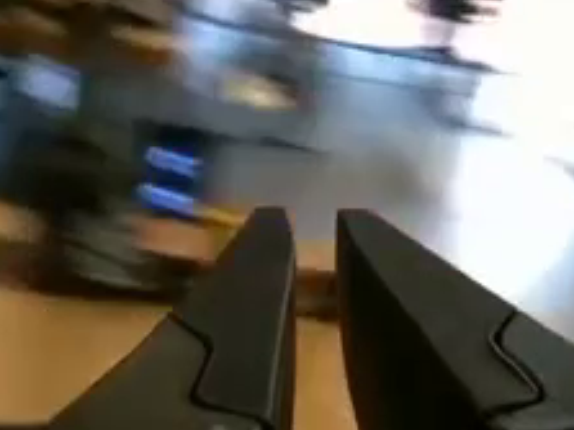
Operator: How much depth separates point (160, 245) from point (521, 163), in m? No need to be exact. Format: JSON
Robot: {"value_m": 3.3}
Operator: Of the two, point (261, 384) and point (68, 400), which one is farther back? Format: JSON
Robot: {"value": "point (68, 400)"}
Operator: Of point (289, 130) and point (395, 112), which is a longer way from the camera? Format: JSON
Robot: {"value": "point (395, 112)"}
